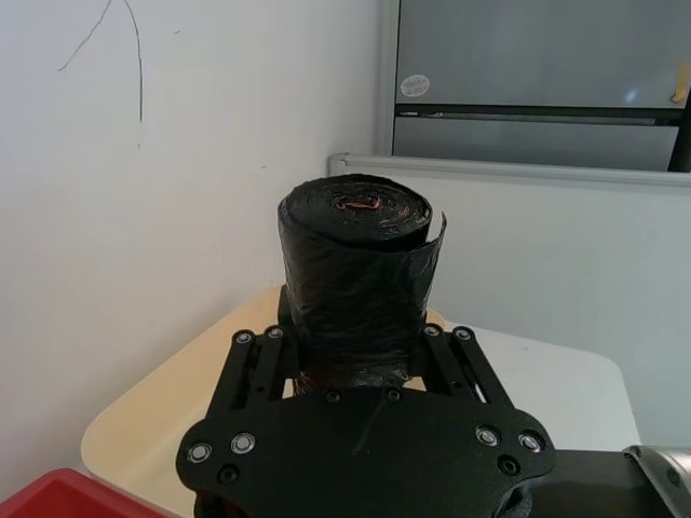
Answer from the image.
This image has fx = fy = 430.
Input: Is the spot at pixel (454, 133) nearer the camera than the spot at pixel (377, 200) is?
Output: No
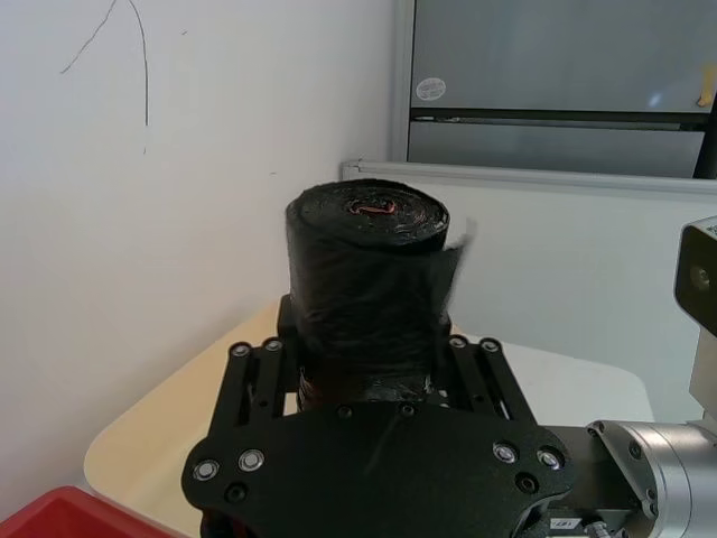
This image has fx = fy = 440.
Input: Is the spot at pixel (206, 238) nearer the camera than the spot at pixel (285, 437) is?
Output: No
